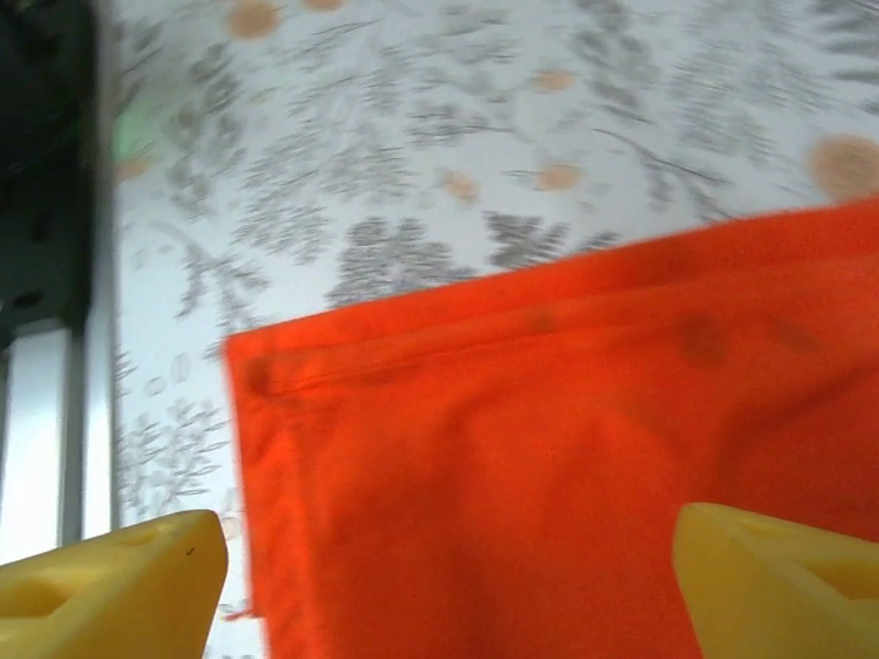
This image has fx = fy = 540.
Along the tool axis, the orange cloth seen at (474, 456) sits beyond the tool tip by 8 cm.
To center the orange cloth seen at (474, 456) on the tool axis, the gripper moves 1 cm right and 4 cm down.
